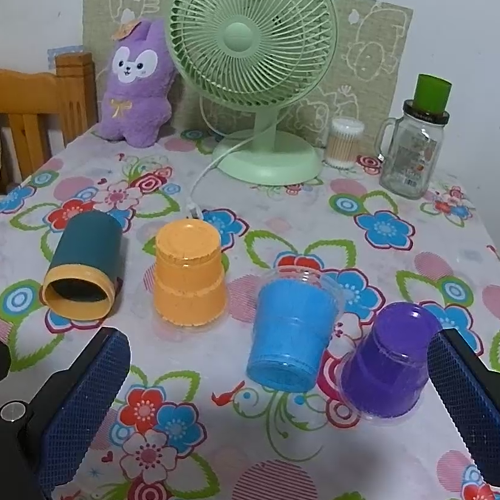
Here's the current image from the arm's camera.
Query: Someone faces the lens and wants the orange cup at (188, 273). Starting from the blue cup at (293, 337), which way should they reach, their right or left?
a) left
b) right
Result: b) right
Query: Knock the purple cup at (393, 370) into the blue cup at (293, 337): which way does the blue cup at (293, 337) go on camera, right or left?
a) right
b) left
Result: b) left
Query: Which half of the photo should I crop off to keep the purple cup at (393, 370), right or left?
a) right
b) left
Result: b) left
